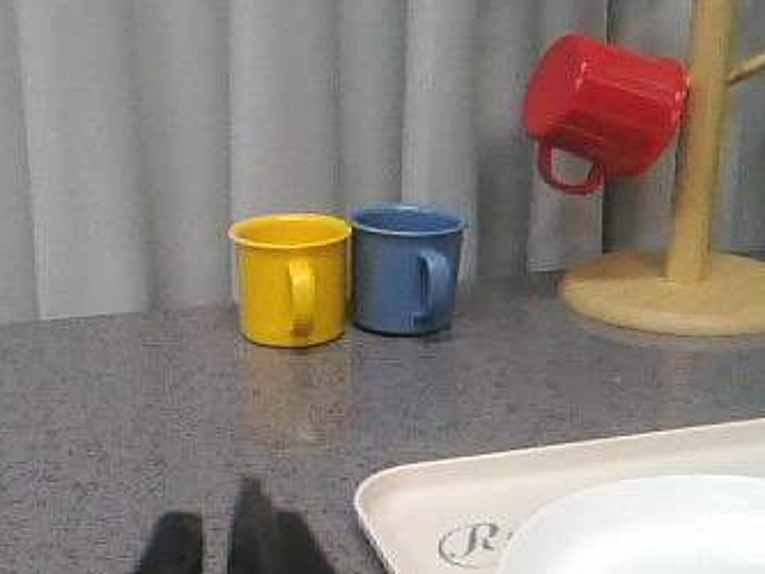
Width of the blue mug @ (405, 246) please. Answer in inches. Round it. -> 3
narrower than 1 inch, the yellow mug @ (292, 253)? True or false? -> False
